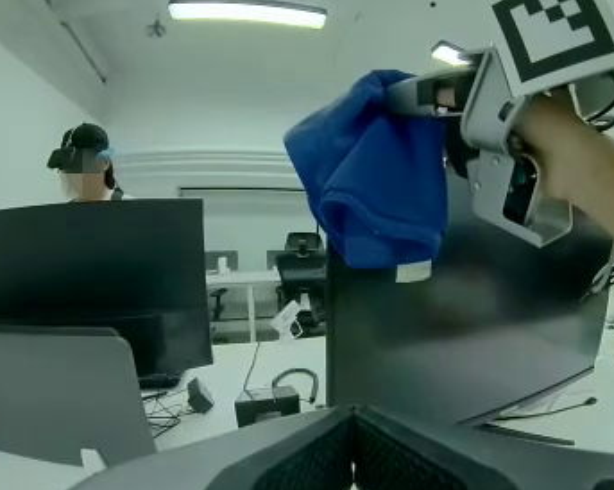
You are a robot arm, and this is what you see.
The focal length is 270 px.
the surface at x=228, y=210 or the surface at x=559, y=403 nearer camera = surface at x=559, y=403
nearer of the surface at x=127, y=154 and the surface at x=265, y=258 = surface at x=127, y=154
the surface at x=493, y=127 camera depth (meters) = 0.136
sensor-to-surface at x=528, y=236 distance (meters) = 0.149
